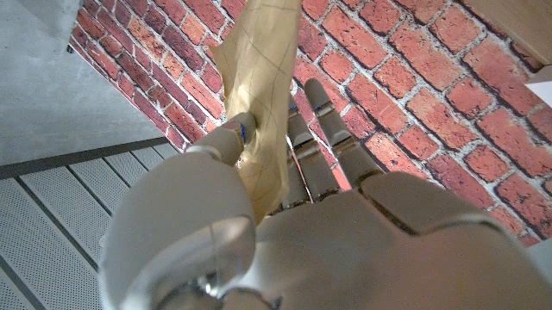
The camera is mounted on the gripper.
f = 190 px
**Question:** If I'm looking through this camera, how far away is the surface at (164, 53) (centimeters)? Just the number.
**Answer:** 69.1

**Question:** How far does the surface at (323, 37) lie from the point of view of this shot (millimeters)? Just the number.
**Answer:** 524

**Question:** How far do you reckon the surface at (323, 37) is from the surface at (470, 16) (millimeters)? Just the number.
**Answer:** 318

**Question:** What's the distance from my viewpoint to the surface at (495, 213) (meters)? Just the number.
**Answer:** 0.497

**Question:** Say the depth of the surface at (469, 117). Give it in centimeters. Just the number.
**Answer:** 47.2

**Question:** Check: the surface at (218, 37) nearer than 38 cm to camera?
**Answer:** No

